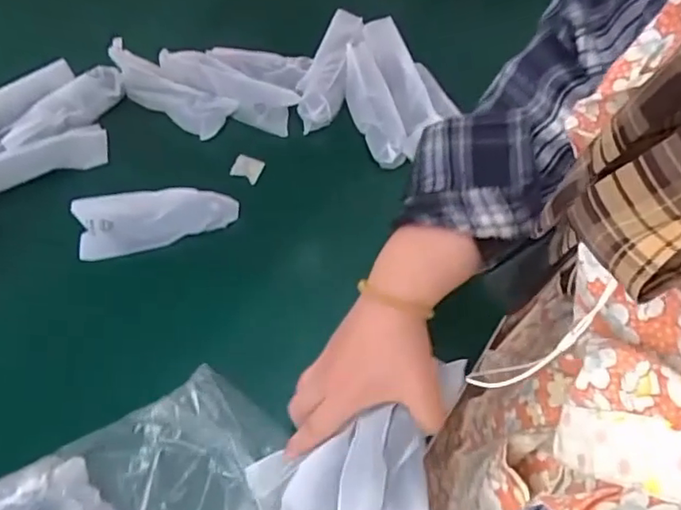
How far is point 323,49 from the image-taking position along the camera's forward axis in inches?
25.51

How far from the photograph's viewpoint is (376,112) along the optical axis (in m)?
0.606

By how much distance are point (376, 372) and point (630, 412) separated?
19.8 cm

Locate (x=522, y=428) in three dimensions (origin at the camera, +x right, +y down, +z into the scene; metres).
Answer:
(0.122, 0.116, 0.399)

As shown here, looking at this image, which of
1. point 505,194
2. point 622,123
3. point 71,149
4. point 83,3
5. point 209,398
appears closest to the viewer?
point 622,123

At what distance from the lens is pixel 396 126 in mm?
610

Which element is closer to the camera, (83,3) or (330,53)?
(330,53)

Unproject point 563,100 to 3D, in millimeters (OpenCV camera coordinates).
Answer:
(133, -92, 354)

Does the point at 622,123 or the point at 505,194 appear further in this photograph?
the point at 505,194

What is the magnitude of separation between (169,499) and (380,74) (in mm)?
459

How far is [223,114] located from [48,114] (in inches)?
6.85

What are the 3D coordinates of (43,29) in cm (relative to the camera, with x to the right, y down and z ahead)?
(-60.3, -45.8, 120.8)

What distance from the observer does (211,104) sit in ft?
2.009

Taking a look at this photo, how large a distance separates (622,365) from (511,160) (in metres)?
0.173

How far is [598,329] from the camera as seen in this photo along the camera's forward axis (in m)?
0.262

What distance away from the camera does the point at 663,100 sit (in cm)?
20.9

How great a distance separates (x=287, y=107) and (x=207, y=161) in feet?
0.333

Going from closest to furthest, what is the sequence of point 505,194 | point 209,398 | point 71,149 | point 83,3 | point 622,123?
point 622,123 < point 505,194 < point 209,398 < point 71,149 < point 83,3

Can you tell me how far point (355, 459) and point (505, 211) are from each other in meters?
0.184

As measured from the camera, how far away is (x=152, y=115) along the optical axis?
24.70 inches

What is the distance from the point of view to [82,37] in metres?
1.231

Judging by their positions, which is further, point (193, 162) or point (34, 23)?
point (34, 23)

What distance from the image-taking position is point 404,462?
37.6cm
